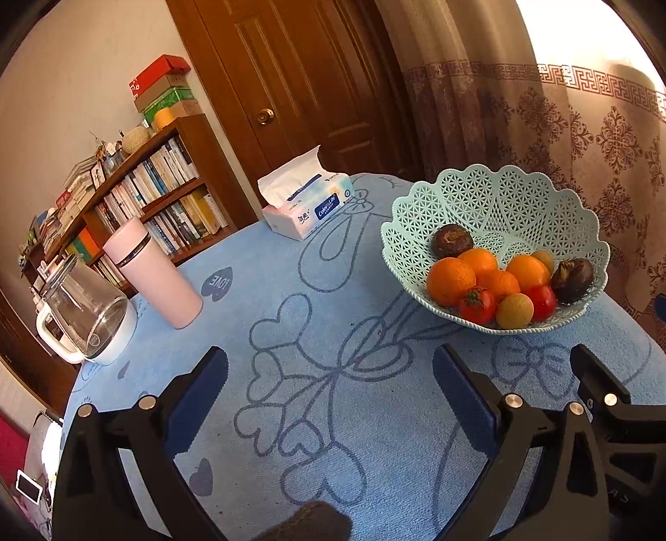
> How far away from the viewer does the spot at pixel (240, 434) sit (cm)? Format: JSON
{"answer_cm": 17.6}
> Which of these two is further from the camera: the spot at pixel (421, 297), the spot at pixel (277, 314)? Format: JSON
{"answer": "spot at pixel (277, 314)"}
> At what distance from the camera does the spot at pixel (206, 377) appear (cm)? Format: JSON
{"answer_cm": 8.7}
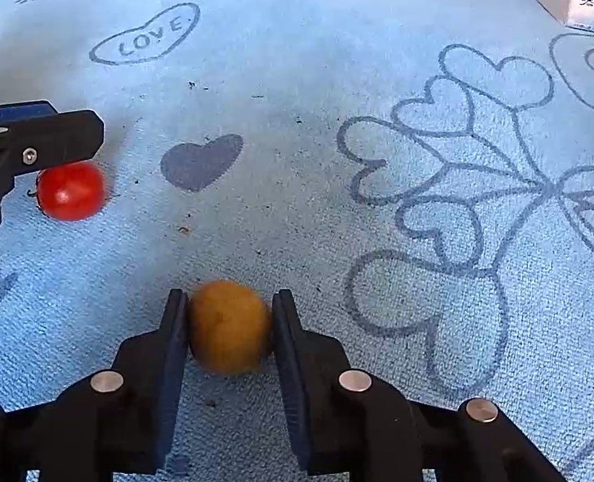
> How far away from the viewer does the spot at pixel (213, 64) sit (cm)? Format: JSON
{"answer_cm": 21.7}
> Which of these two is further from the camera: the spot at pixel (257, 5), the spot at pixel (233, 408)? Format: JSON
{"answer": "spot at pixel (257, 5)"}
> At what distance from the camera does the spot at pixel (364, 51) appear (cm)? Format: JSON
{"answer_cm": 22.5}
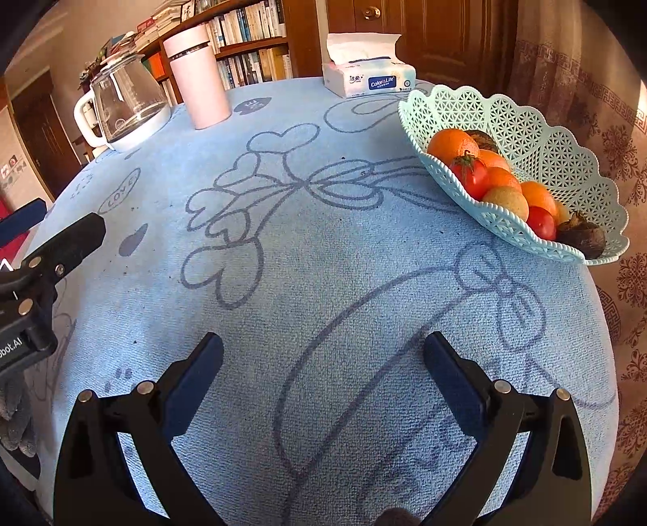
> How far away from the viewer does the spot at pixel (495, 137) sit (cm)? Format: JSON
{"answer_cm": 18.9}
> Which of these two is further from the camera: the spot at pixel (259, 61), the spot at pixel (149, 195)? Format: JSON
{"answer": "spot at pixel (259, 61)"}
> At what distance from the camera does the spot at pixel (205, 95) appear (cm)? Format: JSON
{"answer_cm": 26.3}
